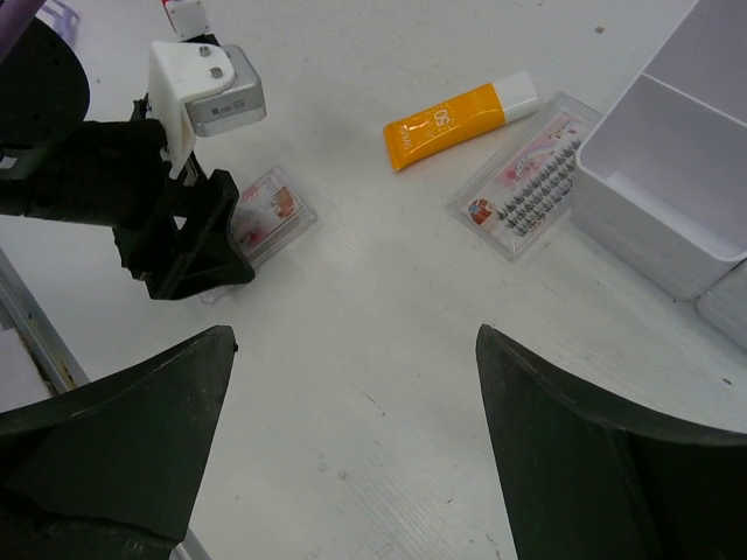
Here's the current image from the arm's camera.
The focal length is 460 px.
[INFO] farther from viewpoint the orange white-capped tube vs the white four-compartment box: the orange white-capped tube
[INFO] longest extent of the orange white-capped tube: 4.5 inches
